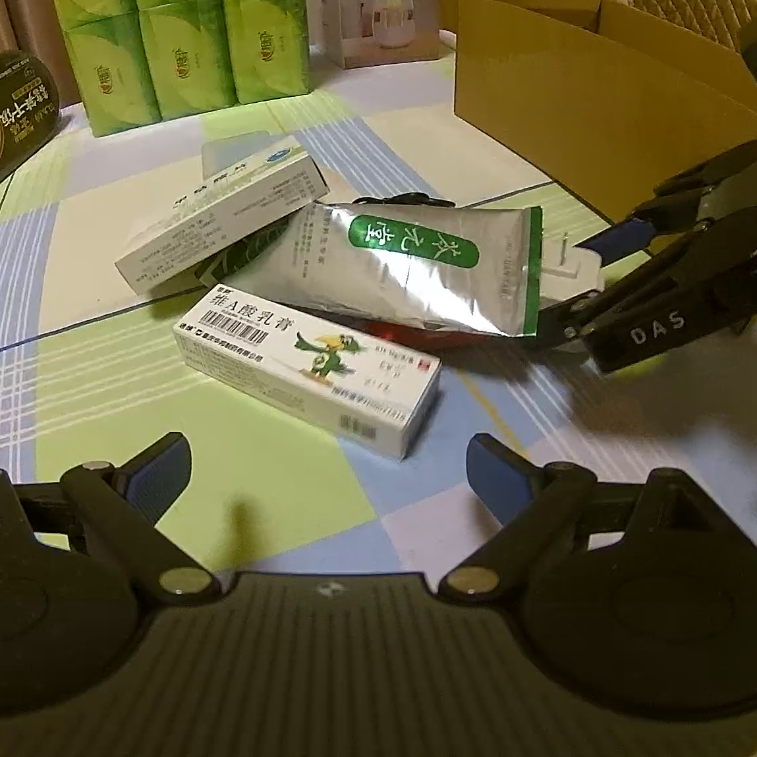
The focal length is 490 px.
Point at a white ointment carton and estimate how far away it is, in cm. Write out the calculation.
Location: (307, 369)
Edge pixels: (285, 412), (322, 319)
Size in the image = √((322 − 285)² + (412 − 319)²) = 100 px
Actual size ≈ 4.6 cm
Depth = focal length × actual size ÷ size in the image = 490 × 4.6 ÷ 100 = 22.5 cm
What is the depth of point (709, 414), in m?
0.199
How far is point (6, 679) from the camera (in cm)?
3.4
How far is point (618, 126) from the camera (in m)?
0.269
